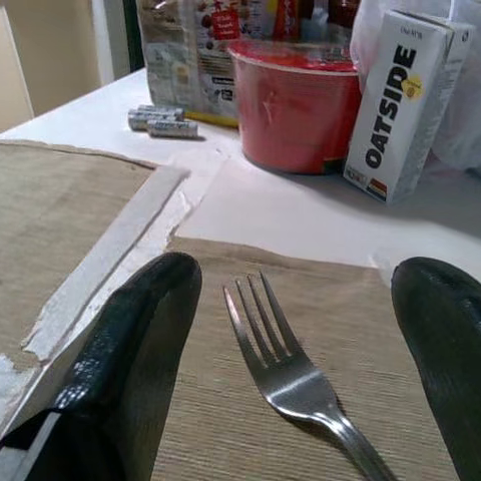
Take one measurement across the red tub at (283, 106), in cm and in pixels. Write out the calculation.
True size: about 9.3 cm
Edge pixels: (237, 104), (357, 111)
Size in the image = sqrt((357 - 237)^2 + (111 - 104)^2) = 120 px
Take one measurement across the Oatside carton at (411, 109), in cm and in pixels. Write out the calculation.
True size: about 5.2 cm
Edge pixels: (363, 96), (441, 117)
Size in the image = sqrt((441 - 363)^2 + (117 - 96)^2) = 81 px
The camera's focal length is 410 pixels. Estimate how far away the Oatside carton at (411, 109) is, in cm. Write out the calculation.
Distance = focal length * true size / size in the image = 410 * 5.2 / 81 = 26.3 cm
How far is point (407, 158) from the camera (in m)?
0.27
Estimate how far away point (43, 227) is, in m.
0.24
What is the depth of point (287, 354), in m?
0.17
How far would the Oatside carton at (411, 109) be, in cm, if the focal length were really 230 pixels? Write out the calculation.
Distance = focal length * true size / size in the image = 230 * 5.2 / 81 = 14.8 cm
